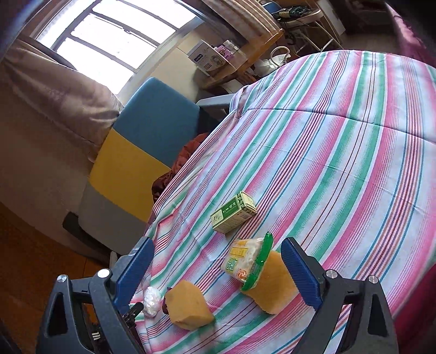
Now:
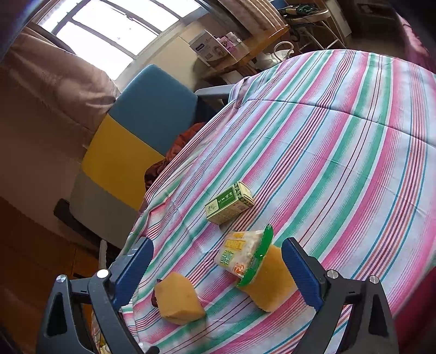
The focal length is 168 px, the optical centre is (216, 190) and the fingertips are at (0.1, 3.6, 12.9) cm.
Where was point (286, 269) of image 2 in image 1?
[287, 272]
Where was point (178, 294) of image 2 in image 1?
[187, 301]
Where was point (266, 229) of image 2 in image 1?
[266, 237]
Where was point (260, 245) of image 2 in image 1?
[260, 251]
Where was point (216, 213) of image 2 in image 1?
[221, 223]
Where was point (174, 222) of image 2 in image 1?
[182, 233]
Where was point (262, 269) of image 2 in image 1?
[263, 274]
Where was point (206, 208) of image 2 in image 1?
[211, 218]
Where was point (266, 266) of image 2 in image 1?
[267, 271]
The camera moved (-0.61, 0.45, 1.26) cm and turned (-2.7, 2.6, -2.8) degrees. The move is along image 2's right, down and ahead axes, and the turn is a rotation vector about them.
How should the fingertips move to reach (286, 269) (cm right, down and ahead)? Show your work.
In image 1: (287, 272)
Lens distortion: large, but it has little effect on this depth
With the camera's turn undone = (287, 272) rotated by (2.7, -2.6, 2.8) degrees = (273, 264)
Disparity in x = 273 - 286 = -13 px
Pixels from centre = 273 - 216 = 57 px
Depth = (focal length * move right - pixels from centre * move ahead) / disparity = (168 * (-0.61) - 57 * 1.26) / (-13) = (-102.48 - 71.82) / (-13) = -174.3 / (-13) = 13.4 cm
Right of the camera: about 6.5 cm
Down from the camera: about 7.3 cm
From the fingertips = (right, down, depth) - fingertips = (6.5, 7.3, 13.4) - (0.1, 3.6, 12.9) = (6.4, 3.7, 0.5) cm
If I closed now, would that point be between the fingertips? no
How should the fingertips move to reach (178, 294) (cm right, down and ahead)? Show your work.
In image 1: (187, 301)
Lens distortion: too large to triangulate
Depth: about 18.8 cm
Right of the camera: about -5.1 cm
Down from the camera: about 13.9 cm
From the fingertips = (right, down, depth) - fingertips = (-5.1, 13.9, 18.8) - (0.1, 3.6, 12.9) = (-5.2, 10.3, 5.9) cm
If I closed now, would that point be between the fingertips? no
